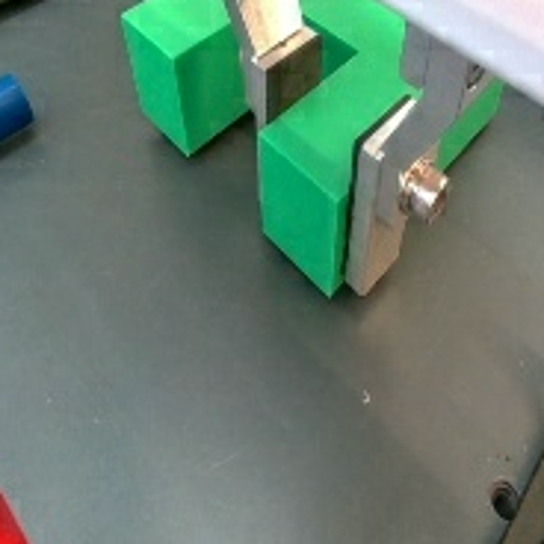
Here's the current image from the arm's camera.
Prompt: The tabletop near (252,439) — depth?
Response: It's about 12.2 centimetres away.

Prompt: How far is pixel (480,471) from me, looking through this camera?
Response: Estimated at 11.5 centimetres.

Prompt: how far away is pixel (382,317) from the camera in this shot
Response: Pixel (382,317) sits about 14.0 centimetres away.

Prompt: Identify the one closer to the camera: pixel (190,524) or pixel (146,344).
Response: Closer: pixel (190,524)

